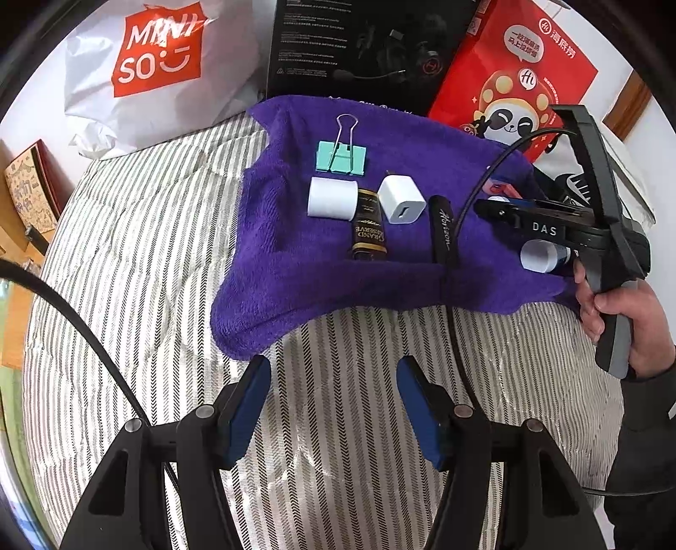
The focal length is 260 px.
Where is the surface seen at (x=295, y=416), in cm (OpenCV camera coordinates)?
(-2.1, 6.8, 13.1)

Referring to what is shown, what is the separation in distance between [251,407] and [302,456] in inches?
2.39

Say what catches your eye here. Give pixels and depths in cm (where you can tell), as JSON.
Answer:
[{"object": "white Miniso bag", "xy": [156, 64]}, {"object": "towel", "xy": [296, 262], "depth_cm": 12.6}]

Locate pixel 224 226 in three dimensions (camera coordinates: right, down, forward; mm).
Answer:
(-79, -49, 172)

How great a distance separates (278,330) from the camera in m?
0.15

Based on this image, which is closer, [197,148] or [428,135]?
[197,148]

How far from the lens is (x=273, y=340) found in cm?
14.5

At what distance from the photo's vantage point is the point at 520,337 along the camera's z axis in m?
0.18

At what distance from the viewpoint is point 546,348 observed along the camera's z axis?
18.3 cm

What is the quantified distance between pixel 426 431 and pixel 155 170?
283mm

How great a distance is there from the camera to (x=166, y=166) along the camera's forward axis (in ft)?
0.62

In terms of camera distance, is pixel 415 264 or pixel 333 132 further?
pixel 333 132

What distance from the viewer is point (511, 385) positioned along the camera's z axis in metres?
0.16

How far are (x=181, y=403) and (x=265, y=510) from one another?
0.255 feet

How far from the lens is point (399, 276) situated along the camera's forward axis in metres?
0.14

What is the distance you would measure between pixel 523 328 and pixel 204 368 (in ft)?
0.82

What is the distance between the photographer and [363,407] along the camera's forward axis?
5.48 inches

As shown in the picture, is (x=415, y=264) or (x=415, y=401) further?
(x=415, y=264)
